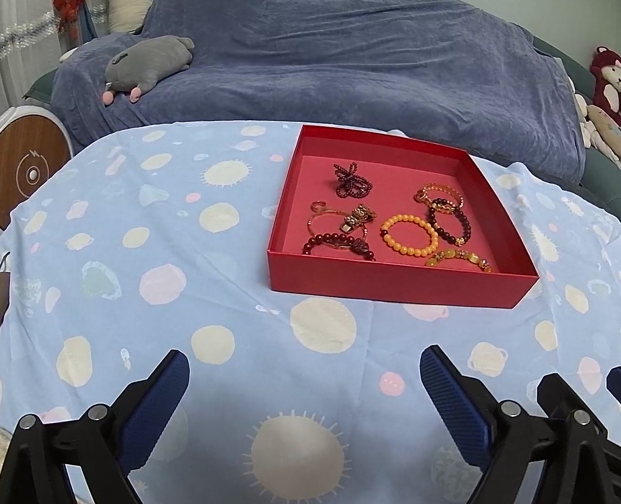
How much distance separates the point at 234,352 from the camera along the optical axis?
0.660 ft

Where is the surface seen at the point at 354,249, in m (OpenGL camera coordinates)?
(0.043, 0.003, -0.278)

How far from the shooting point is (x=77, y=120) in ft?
2.547

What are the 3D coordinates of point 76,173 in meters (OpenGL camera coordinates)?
(-0.414, 0.147, -0.382)

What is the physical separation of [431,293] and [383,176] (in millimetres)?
201

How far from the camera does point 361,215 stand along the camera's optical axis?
0.293 m

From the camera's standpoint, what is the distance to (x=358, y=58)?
0.998m

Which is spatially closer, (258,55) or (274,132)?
(274,132)

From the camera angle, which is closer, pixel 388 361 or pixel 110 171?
pixel 388 361

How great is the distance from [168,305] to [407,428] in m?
0.210

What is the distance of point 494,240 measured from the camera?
28.4 cm

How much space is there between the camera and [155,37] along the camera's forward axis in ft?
3.412

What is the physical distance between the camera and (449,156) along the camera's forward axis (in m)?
0.372

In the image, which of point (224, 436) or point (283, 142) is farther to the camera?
point (283, 142)

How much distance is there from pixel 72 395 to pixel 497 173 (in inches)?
25.12

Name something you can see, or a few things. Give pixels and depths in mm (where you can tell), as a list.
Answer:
- tangled dark red strand [352,185]
- dark red bead bracelet [335,240]
- red tray [397,284]: 220 mm
- blue cover [349,61]: 1005 mm
- grey plush toy [145,64]: 795 mm
- orange bead bracelet [411,218]

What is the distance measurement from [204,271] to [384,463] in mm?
213

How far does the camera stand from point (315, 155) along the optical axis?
0.396m
